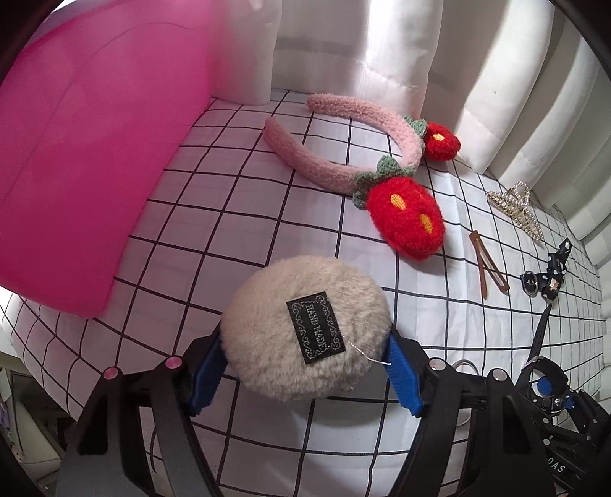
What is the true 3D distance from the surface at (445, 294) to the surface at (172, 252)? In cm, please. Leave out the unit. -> 21.6
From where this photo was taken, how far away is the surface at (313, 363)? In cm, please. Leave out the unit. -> 7.9
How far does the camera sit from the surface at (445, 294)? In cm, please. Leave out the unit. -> 16.1
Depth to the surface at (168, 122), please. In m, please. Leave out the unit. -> 0.170
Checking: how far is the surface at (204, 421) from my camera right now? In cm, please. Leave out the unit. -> 10.9
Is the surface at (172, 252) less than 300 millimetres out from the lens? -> yes
